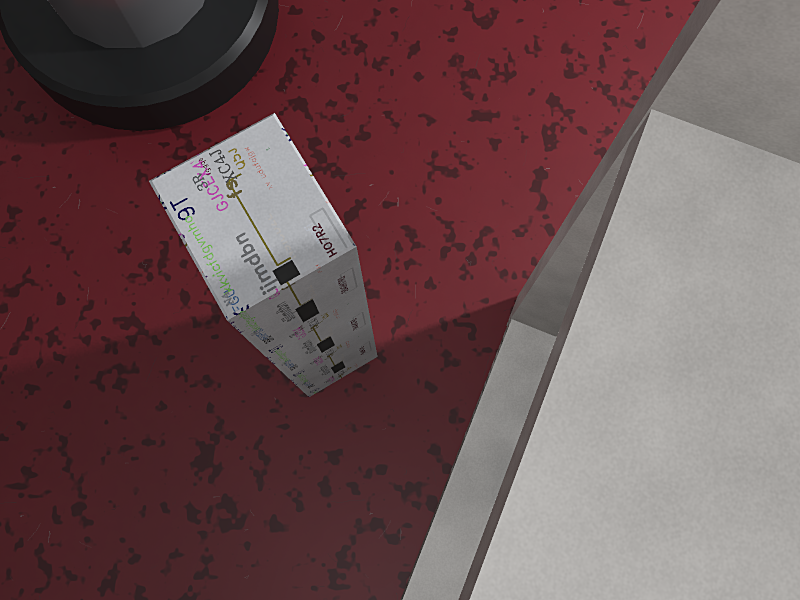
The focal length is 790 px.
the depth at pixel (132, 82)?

I'd say 39.4 centimetres.

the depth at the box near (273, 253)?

I'd say 21.1 centimetres.

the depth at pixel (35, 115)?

I'd say 42.8 centimetres.

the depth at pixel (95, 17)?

I'd say 37.2 centimetres.

